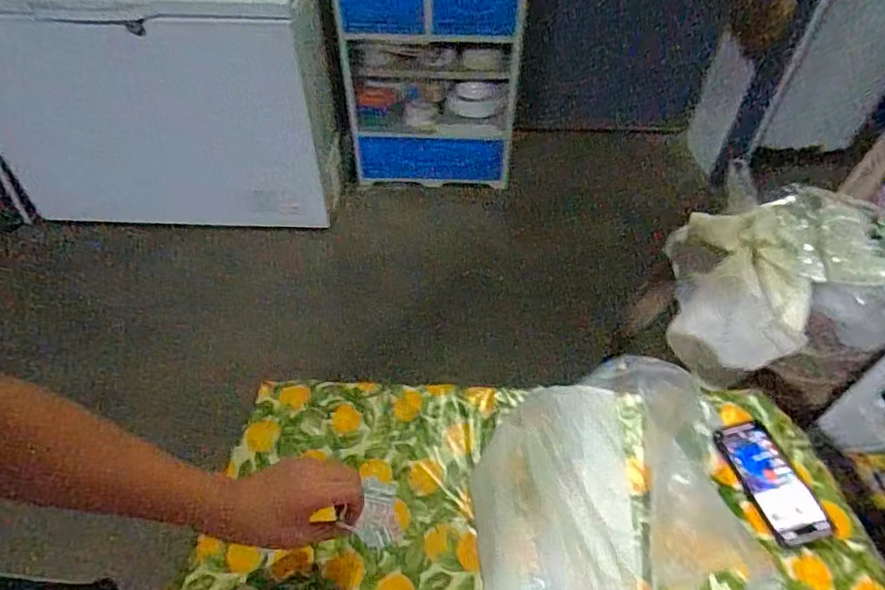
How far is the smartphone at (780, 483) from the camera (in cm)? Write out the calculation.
Edge pixels: (735, 424), (811, 542)
Real size across the view ≈ 18.8 cm
Size in the image = √((811 - 735)² + (542 - 424)²) = 140 px
Focal length ≈ 550 px
Distance from the camera = focal length × real size / size in the image = 550 × 18.8 / 140 = 73.9 cm
